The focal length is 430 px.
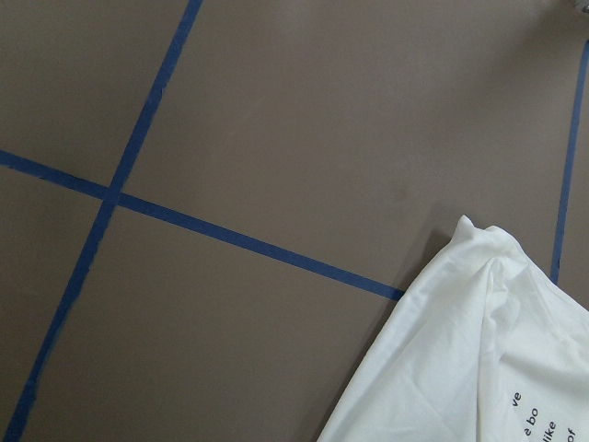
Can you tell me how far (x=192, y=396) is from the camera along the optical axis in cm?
30.5

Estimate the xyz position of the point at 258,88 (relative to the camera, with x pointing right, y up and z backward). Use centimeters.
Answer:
(-3.1, 11.2, -35.5)

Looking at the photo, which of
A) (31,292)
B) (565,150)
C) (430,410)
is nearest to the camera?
(31,292)

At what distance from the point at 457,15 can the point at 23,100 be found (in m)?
0.397

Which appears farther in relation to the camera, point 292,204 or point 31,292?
point 292,204

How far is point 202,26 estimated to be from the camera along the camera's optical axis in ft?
1.150

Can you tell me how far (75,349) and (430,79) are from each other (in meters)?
0.374

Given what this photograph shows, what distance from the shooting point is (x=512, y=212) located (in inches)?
16.05

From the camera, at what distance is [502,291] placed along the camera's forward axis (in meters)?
0.376

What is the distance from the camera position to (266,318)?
32.8 centimetres

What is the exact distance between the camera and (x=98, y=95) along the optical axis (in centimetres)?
32.0

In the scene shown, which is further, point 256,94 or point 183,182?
point 256,94

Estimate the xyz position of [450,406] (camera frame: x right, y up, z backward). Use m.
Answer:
(0.121, -0.142, -0.332)

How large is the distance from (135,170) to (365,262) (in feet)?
0.643

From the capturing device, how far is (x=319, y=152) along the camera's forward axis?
362mm

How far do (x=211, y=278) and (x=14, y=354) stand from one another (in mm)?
136

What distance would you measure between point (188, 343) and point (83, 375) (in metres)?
0.071

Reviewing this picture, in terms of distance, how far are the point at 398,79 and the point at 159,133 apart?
22.0 centimetres

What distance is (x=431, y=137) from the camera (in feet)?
1.296

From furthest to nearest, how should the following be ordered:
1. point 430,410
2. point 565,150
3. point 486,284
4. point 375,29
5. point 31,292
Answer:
point 565,150, point 375,29, point 486,284, point 430,410, point 31,292

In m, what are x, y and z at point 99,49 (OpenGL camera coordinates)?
(-0.149, 0.133, -0.325)

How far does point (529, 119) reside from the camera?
43.1 centimetres

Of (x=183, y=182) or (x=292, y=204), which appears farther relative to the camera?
(x=292, y=204)
